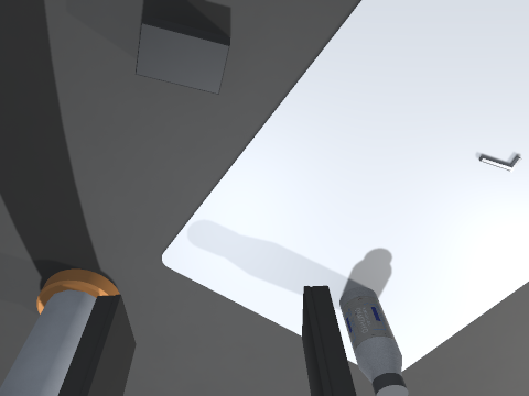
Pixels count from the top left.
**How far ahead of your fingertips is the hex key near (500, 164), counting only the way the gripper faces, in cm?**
28.2 cm

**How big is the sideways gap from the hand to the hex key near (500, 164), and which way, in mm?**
right 258 mm

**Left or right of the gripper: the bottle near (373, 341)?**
right

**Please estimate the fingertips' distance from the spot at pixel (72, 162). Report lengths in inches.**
13.5 in

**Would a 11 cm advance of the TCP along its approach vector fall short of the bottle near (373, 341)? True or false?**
true

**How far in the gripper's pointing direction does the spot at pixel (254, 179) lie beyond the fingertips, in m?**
0.284 m

